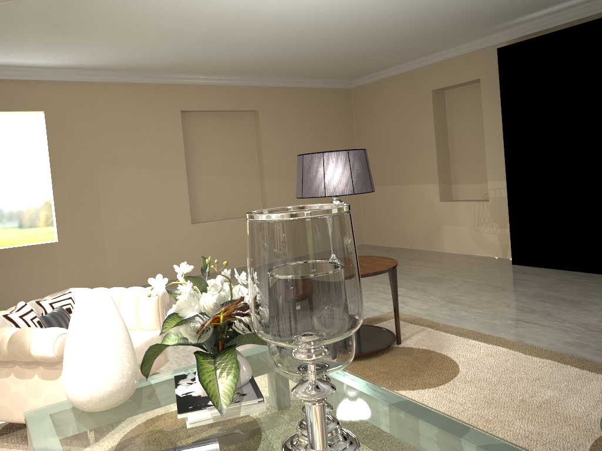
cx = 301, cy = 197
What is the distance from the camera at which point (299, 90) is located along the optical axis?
6.96 metres

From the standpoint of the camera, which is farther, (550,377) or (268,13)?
(268,13)

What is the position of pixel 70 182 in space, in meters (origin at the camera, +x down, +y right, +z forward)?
(-0.16, -2.40, 5.42)

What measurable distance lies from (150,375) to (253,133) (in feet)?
14.6

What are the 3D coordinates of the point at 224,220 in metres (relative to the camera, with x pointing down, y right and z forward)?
(0.28, -0.94, 6.35)

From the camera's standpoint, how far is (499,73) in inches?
201

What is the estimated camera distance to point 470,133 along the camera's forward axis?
6.07 metres

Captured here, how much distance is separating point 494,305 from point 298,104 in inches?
158

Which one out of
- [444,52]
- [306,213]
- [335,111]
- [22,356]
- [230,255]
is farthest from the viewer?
[335,111]

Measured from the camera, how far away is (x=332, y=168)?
2894mm

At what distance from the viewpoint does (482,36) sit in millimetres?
5469

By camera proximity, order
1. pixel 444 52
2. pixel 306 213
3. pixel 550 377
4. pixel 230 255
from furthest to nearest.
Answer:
pixel 230 255, pixel 444 52, pixel 550 377, pixel 306 213

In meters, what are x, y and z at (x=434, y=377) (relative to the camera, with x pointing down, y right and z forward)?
(0.89, 0.66, 2.57)

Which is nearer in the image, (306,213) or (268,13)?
(306,213)

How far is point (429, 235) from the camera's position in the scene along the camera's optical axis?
6.45 meters

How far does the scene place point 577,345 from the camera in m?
2.88

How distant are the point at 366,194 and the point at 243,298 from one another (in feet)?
19.4

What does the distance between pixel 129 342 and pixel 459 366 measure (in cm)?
170

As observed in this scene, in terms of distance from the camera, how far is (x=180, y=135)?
6.06 meters

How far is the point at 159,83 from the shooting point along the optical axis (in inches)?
232

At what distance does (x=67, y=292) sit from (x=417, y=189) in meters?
4.69

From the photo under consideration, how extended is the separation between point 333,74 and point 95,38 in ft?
10.8

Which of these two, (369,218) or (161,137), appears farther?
(369,218)
